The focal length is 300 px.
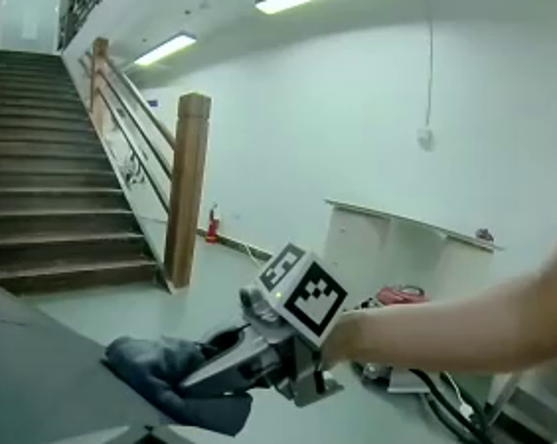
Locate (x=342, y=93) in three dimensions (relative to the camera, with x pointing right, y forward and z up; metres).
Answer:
(0.572, 2.636, 1.058)

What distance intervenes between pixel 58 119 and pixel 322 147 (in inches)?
106.00

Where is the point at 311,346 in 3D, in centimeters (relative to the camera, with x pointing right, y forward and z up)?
(3.6, 28.2, -11.5)

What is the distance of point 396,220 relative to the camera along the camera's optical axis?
2.02 m

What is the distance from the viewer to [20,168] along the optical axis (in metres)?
1.83

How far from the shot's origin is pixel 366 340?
1.137 feet

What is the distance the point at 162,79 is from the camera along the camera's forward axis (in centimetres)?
405.0

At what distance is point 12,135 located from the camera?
6.680ft

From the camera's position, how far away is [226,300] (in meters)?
2.01

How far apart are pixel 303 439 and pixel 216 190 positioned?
9.817 ft

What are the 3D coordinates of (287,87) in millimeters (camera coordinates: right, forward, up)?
(139, 2949, 1270)

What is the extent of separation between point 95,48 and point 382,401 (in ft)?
13.56

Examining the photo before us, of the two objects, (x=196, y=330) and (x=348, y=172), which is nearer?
(x=196, y=330)

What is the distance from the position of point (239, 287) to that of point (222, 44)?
9.115ft

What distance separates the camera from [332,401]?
4.071ft

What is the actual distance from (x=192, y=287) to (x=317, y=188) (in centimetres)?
143.0

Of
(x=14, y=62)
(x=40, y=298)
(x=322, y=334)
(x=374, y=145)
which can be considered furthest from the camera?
(x=14, y=62)

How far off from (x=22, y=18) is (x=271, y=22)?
16.405 feet

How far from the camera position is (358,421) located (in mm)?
1154

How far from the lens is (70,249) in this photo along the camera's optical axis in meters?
1.64

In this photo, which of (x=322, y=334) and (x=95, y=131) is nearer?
(x=322, y=334)

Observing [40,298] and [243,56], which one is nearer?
[40,298]

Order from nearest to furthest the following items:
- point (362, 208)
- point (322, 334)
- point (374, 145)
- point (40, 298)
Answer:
1. point (322, 334)
2. point (40, 298)
3. point (362, 208)
4. point (374, 145)
